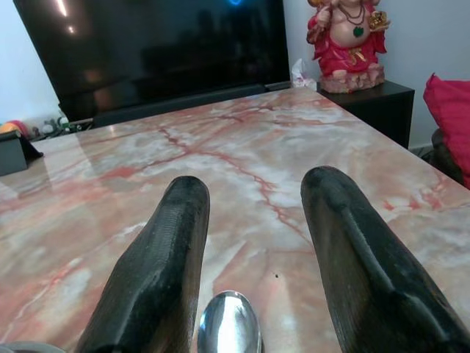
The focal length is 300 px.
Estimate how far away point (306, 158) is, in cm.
39.8
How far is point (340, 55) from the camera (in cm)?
117.0
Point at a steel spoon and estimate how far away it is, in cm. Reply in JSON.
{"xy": [228, 323], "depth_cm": 17.8}
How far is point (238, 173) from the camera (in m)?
0.395
